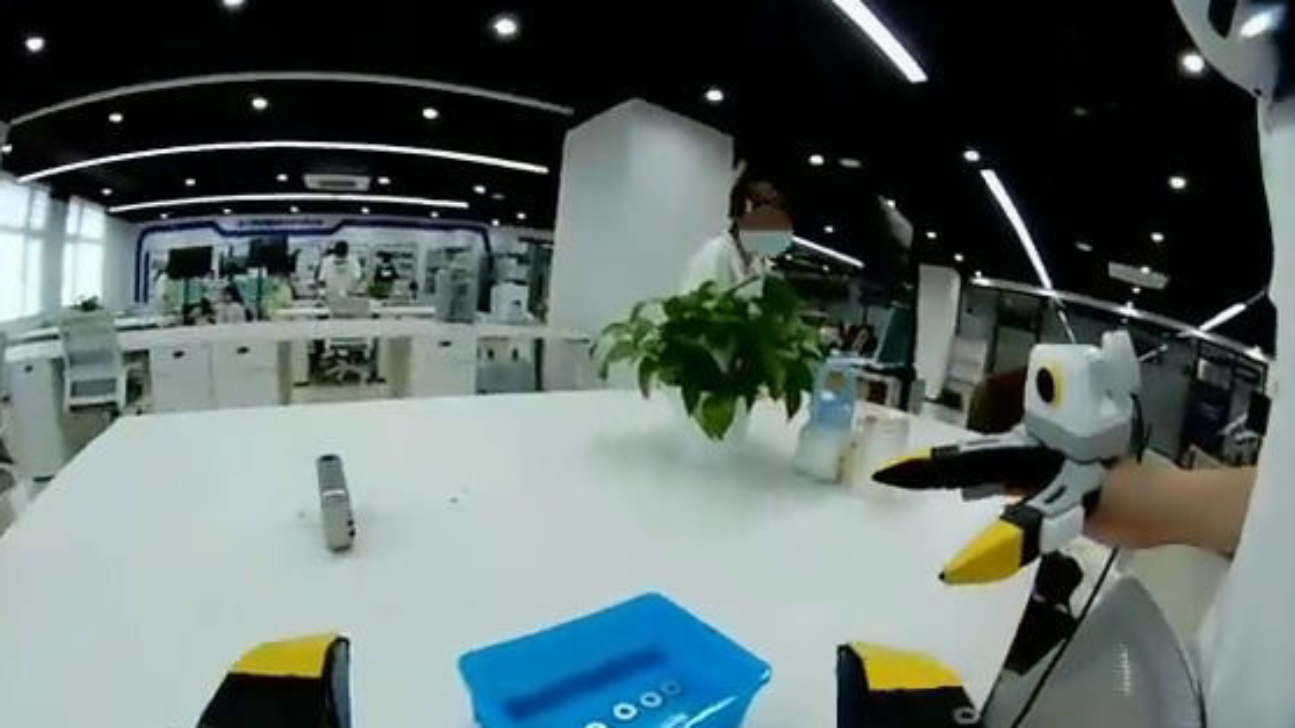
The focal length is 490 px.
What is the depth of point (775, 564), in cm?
50.8
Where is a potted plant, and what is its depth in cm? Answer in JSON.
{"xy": [740, 345], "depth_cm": 72.6}
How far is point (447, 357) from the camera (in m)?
2.645
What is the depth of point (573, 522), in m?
0.577
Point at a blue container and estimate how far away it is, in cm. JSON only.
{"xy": [601, 701], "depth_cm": 29.6}
